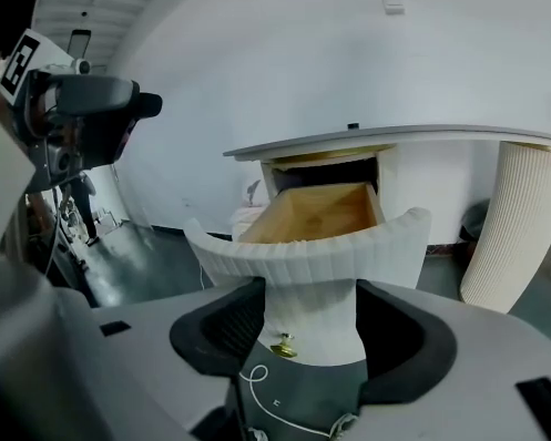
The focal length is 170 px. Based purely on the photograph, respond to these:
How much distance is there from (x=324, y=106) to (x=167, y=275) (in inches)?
69.09

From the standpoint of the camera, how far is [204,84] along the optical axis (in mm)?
865

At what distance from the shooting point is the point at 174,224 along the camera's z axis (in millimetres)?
1850

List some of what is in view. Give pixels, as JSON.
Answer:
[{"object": "small brass knob", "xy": [282, 349]}]

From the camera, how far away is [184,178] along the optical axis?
137.1 cm

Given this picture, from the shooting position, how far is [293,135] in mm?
782

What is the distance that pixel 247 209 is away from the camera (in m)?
0.88

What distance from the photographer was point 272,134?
833 mm

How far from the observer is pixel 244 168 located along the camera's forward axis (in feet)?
3.37

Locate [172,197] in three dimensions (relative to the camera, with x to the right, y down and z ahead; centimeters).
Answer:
(-105.0, -20.3, 161.0)

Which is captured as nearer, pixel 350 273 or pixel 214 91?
pixel 350 273

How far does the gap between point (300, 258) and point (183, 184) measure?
1.59m

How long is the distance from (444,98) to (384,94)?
0.922ft

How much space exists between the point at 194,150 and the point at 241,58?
0.72 m

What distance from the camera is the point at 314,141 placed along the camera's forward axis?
0.649 feet

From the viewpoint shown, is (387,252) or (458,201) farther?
(458,201)

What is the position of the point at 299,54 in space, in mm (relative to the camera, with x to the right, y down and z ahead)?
(80, -779, 561)

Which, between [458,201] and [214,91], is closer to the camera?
[458,201]
